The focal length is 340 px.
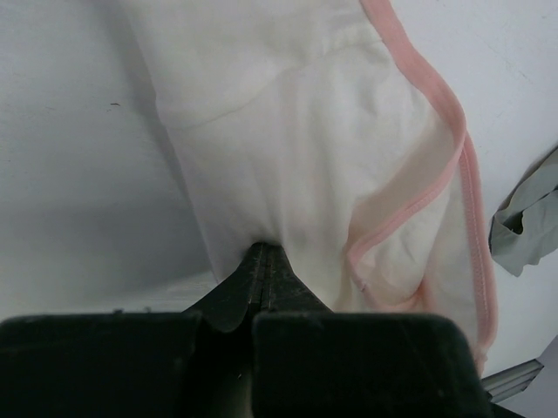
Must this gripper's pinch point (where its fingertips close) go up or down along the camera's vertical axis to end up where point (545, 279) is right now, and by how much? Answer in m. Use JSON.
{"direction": "down", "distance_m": 0.059}

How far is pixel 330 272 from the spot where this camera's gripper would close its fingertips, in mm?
48

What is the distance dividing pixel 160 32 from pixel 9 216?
0.223ft

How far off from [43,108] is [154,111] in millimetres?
28

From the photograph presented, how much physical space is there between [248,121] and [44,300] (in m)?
0.092

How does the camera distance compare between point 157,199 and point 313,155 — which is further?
point 313,155

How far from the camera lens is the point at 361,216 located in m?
0.173

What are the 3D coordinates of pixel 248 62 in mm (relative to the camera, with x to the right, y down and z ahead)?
(-11, -49, 109)

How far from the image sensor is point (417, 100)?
154 mm

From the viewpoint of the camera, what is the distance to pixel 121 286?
0.126 m

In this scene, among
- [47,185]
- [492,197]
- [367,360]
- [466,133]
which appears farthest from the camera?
[492,197]

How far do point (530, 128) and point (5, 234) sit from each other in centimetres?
27.0

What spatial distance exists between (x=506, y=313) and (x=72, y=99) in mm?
448

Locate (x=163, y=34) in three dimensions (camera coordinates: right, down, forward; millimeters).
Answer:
(-33, -50, 93)

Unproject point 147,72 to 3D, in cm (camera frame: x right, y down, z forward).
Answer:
(-3.8, -4.0, 9.6)

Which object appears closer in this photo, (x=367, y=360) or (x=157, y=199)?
(x=367, y=360)

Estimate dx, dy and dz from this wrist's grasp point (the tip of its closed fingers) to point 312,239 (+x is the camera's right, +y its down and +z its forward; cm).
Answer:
(2.1, -0.4, 1.5)

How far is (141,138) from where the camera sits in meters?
0.104

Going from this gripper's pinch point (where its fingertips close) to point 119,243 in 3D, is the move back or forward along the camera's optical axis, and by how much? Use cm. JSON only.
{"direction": "back", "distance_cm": 3.2}

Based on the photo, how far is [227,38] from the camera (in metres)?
0.103

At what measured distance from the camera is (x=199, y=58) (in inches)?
3.99

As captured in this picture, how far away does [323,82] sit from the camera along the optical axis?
0.417 feet

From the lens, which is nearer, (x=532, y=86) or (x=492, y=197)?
(x=532, y=86)

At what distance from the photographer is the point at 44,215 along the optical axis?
0.101 meters

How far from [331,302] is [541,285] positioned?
34.5 centimetres

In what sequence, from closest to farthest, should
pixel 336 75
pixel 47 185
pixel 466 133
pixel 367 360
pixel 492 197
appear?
pixel 367 360 → pixel 47 185 → pixel 336 75 → pixel 466 133 → pixel 492 197

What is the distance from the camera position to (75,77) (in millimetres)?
89
